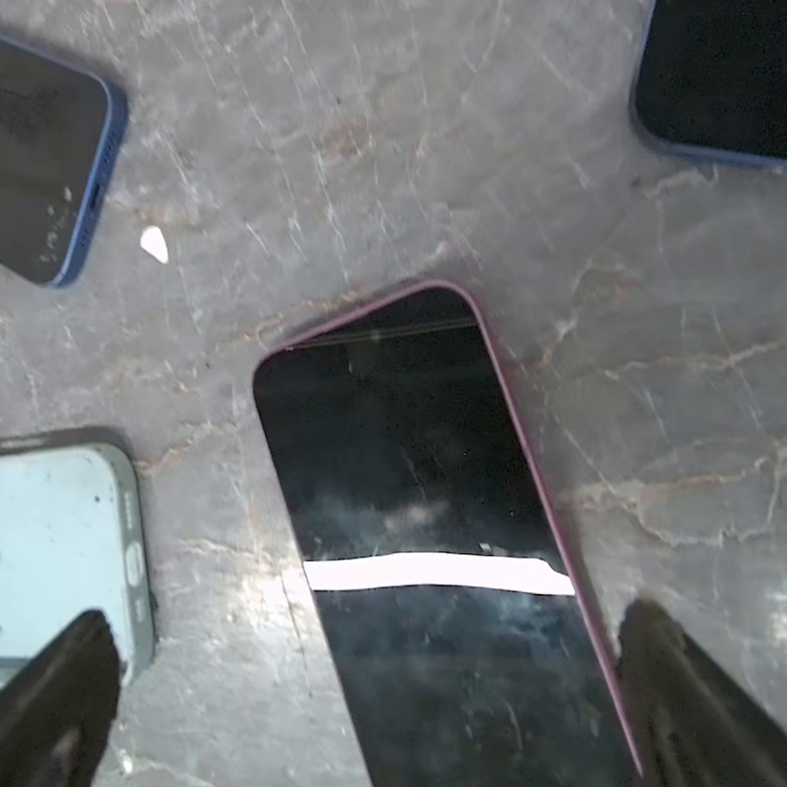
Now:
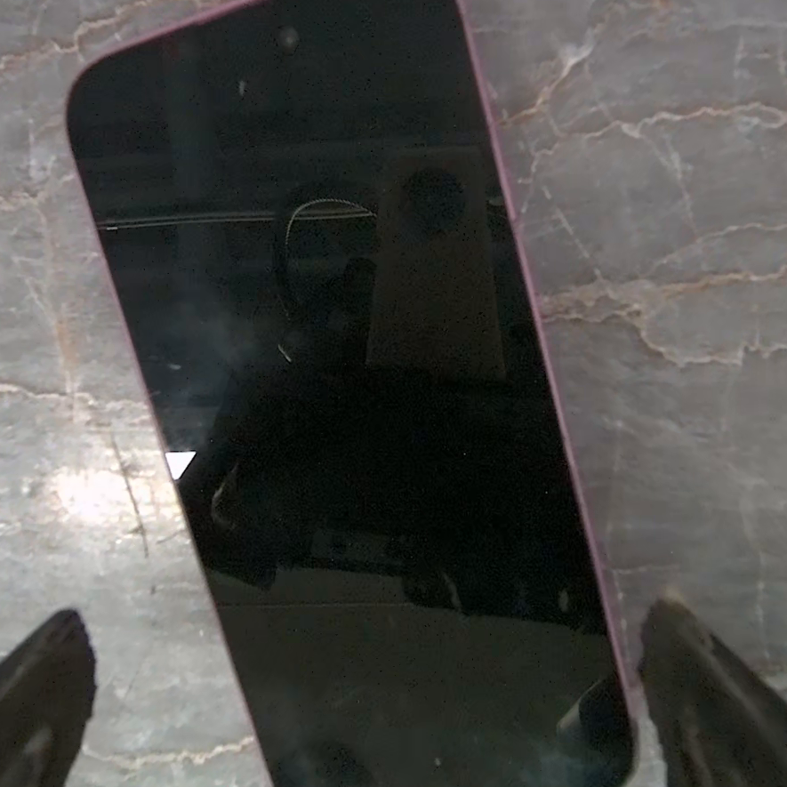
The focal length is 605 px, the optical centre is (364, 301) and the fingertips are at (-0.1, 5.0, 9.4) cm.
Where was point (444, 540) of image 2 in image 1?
[501, 674]
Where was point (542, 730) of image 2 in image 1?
out of view
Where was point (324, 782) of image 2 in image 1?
out of view
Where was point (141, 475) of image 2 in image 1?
[300, 611]
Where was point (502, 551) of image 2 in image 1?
[545, 685]
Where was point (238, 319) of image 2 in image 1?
[355, 510]
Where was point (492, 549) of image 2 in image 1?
[537, 682]
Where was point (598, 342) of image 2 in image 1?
[608, 526]
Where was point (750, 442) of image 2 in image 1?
[740, 608]
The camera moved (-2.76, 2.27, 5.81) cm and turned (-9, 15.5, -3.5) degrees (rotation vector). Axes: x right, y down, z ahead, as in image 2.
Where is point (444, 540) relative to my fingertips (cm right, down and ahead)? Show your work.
Same point in image 1: (501, 674)
Lens distortion: small
Without the rotation = (501, 674) rotated by (9, -15.5, 3.5) degrees = (313, 550)
Parallax in x = 313 − 444 = -131 px
Pixels from centre = 313 − 364 = -51 px
Depth = (focal length × move right − pixels from centre × move ahead) ÷ parallax = (605 × (-2.76) − (-51) × 5.81) ÷ (-131) = (-1669.8 − (-296.31)) ÷ (-131) = -1373.49 ÷ (-131) = 10.5 cm
Right of the camera ≈ 1.4 cm
Down from the camera ≈ 3.9 cm
Offset = (right, down, depth) − fingertips = (1.4, 3.9, 10.5) − (-0.1, 5.0, 9.4) = (1.5, -1.1, 1.1) cm
Would the fingertips close on that exact spot? maybe
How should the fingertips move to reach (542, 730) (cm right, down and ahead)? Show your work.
Same point in image 1: out of view, so can't triangulate
Estimated depth ≈ 11.1 cm
Right of the camera ≈ 3.3 cm
Down from the camera ≈ 7.4 cm
Offset = (right, down, depth) − fingertips = (3.3, 7.4, 11.1) − (-0.1, 5.0, 9.4) = (3.4, 2.4, 1.7) cm
Would the fingertips close on that exact spot? no
